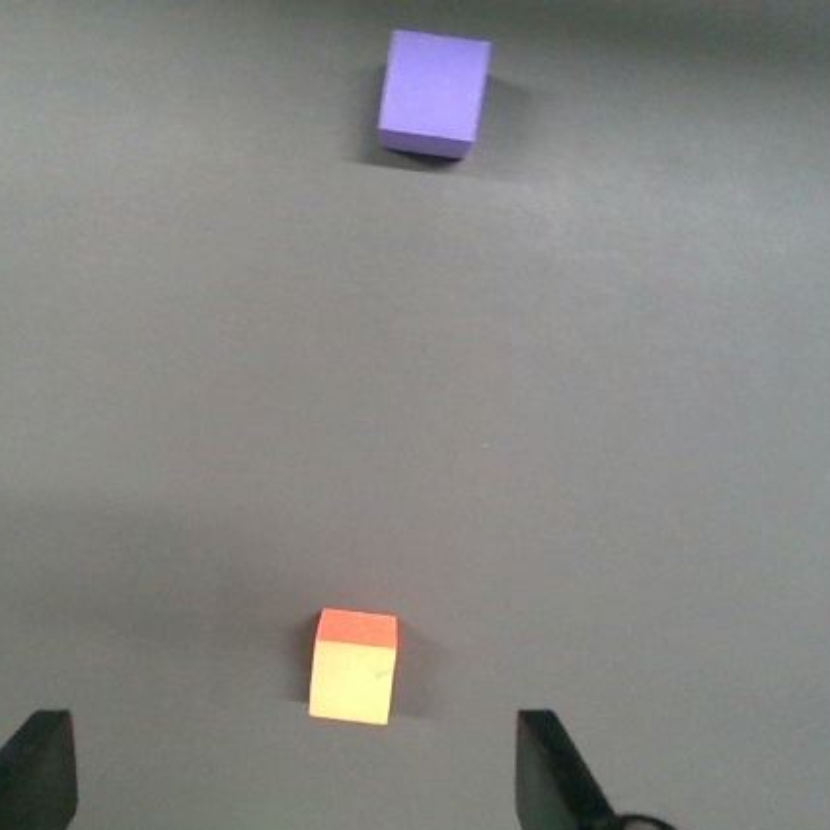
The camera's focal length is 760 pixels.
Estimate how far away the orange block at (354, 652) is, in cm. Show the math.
Physical size ≈ 8.1 cm
Endpoints: (347, 719), (359, 612)
Apparent size = √((359 − 347)² + (719 − 612)²) = 108 px
Distance = focal length × physical size ÷ apparent size = 760 × 8.1 ÷ 108 = 57.0 cm
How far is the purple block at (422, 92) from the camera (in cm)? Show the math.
Physical size ≈ 6.3 cm
Endpoints: (383, 87), (482, 101)
Apparent size = √((482 − 383)² + (101 − 87)²) = 100 px
Distance = focal length × physical size ÷ apparent size = 760 × 6.3 ÷ 100 = 47.9 cm
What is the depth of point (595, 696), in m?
0.610
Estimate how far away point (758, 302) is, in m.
0.540
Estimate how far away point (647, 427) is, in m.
0.564
